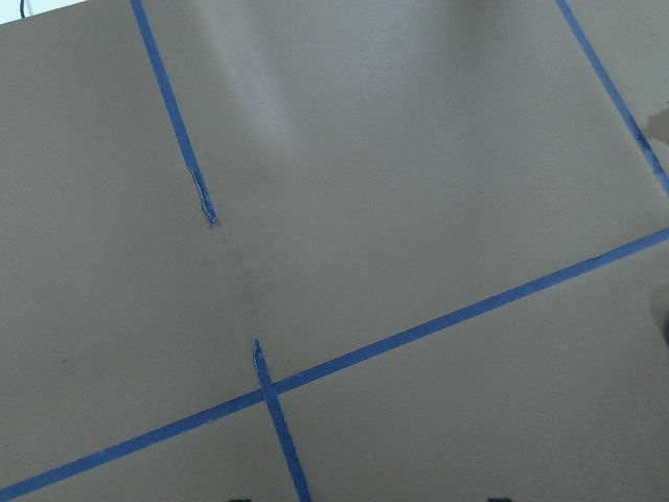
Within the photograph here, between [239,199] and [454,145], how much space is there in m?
0.201

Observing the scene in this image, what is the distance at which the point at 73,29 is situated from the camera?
456 millimetres

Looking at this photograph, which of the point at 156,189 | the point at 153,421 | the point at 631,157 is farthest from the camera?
the point at 631,157

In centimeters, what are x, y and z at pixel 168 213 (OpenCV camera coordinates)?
(-14.3, -3.5, 42.0)

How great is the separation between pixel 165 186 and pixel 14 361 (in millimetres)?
184

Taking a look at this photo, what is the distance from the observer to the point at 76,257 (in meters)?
0.407

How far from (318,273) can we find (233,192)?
10.3 cm

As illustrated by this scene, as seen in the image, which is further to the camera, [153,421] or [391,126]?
[391,126]

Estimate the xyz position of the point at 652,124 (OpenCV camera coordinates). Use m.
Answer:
(0.302, -0.122, 0.459)

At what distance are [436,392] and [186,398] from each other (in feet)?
0.658

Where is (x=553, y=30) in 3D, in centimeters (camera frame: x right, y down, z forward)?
(21.5, -22.0, 47.8)

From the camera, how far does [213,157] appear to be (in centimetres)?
43.4

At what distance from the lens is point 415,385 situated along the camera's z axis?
397 millimetres

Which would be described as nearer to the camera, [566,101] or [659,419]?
[659,419]

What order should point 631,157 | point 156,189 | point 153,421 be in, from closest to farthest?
point 153,421 < point 156,189 < point 631,157

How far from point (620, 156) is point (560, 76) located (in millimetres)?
95

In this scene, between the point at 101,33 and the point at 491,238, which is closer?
the point at 491,238

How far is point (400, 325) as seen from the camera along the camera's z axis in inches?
16.05

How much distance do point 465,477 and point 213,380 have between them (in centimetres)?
21.4

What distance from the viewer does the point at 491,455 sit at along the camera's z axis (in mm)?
388

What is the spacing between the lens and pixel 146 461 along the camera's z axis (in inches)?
14.71

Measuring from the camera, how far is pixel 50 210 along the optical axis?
41.5 cm

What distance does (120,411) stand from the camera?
1.250 feet
